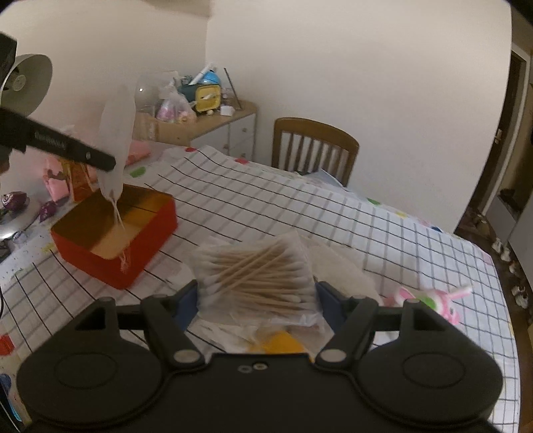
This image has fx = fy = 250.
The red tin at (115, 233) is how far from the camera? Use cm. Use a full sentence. The camera sees the red tin at (115, 233) at a depth of 42.2 cm.
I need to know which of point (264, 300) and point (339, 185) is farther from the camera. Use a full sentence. Of point (264, 300) and point (339, 185), the one sitting further away is point (339, 185).
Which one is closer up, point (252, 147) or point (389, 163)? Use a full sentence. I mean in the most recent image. Comparing point (252, 147) and point (389, 163), the smaller distance from the camera belongs to point (389, 163).
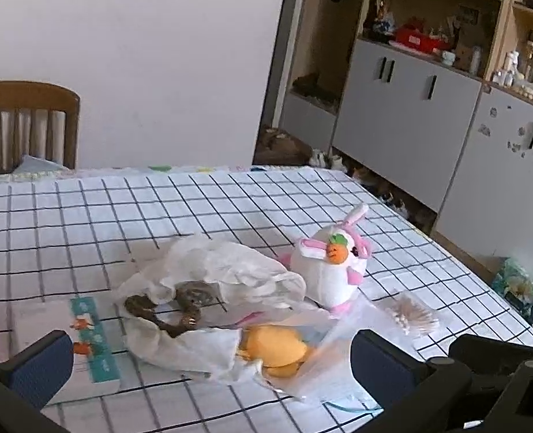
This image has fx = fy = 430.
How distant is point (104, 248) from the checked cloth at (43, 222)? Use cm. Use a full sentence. The distance separating the checked cloth at (43, 222) and point (104, 248) is roughly 10.5 cm.
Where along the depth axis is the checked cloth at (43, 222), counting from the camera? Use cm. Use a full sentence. The checked cloth at (43, 222) is at a depth of 52.8 cm.
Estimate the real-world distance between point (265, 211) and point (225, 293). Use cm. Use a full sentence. From point (265, 211) to point (225, 293) it is 25.8 cm.
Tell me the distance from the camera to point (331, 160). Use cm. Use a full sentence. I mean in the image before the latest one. Judging by eye, point (331, 160) is 115.1 cm from the camera.
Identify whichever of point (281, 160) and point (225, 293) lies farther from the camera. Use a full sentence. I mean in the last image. Between point (281, 160) and point (225, 293), the greater distance from the camera belongs to point (281, 160).
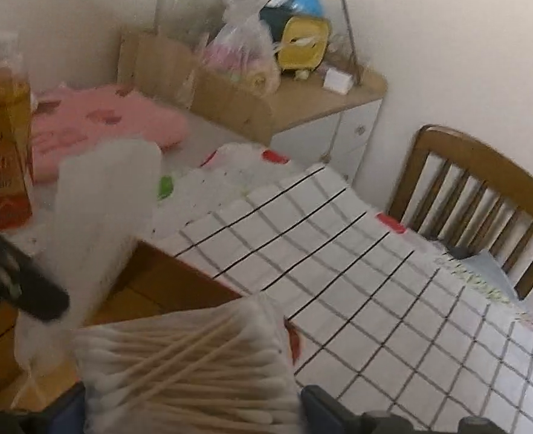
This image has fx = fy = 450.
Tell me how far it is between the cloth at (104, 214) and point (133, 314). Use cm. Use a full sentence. Going straight from the cloth at (104, 214) to point (133, 314) covers 16.6 cm.
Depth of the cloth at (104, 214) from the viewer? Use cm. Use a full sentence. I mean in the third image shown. The depth at the cloth at (104, 214) is 19.1 cm.
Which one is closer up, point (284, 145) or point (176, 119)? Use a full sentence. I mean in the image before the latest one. Of point (176, 119) and point (284, 145), the one nearer the lens is point (176, 119).
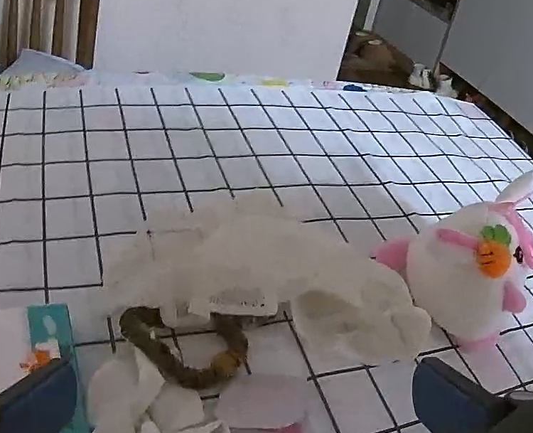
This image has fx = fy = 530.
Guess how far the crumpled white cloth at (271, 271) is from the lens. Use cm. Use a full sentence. From the viewpoint of this photo, the crumpled white cloth at (271, 271) is 30.4 cm away.
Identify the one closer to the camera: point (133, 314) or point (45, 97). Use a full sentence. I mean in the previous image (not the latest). Out of point (133, 314) and point (45, 97), closest to the camera is point (133, 314).
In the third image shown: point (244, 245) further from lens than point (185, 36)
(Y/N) N.
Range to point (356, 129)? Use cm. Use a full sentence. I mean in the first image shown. The distance between the lens and point (356, 129) is 110.1 cm.
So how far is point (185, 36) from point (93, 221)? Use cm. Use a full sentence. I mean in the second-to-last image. As the crow flies, point (185, 36) to point (93, 221) is 61.8 cm.
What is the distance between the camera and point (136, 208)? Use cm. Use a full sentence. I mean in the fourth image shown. Point (136, 208) lies at roughly 40.3 cm from the camera.
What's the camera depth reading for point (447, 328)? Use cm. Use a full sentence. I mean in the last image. From where the picture was taken, point (447, 328) is about 35.0 cm away.
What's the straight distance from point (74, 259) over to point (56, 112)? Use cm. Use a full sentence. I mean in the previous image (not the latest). Measured in 3D, the distance from point (74, 259) to point (56, 112) is 50.4 cm.
